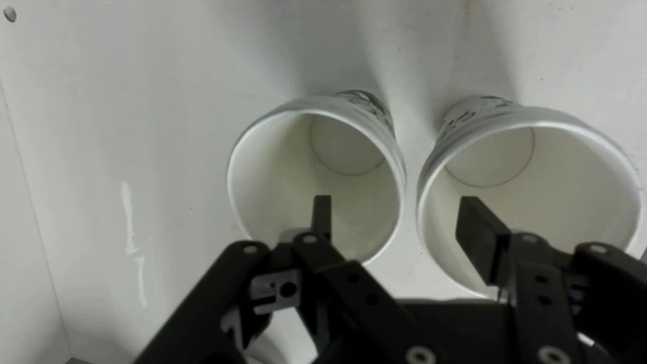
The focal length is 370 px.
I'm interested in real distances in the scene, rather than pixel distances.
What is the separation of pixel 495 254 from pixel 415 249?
20.3 cm

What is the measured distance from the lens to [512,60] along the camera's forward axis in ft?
0.85

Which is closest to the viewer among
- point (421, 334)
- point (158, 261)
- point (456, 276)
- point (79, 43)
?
point (421, 334)

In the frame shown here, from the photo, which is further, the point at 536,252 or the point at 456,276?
the point at 456,276

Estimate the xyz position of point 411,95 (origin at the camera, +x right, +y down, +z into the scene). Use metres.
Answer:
(0.065, -0.067, 0.283)

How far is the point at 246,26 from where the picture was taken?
0.965 ft

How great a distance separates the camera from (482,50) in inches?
10.29

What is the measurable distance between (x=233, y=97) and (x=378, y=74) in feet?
0.41

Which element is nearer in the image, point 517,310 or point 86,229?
point 517,310

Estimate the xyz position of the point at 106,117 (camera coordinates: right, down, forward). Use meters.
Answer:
(-0.212, -0.064, 0.358)

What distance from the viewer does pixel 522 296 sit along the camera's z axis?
0.09m

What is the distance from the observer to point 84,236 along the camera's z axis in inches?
16.78

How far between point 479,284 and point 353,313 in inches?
4.70

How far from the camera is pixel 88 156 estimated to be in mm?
381

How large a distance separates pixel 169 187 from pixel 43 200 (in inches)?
6.78

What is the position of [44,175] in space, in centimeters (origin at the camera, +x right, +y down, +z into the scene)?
(-30.8, -0.9, 40.6)

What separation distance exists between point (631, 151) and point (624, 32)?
0.08 m

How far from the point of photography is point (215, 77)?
12.44 inches

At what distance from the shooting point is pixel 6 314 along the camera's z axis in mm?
425

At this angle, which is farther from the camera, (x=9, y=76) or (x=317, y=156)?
(x=9, y=76)

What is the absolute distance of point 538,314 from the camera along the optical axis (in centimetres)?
8.1

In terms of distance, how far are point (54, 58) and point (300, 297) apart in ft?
1.22

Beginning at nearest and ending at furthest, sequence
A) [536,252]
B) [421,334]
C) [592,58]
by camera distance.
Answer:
[421,334] → [536,252] → [592,58]
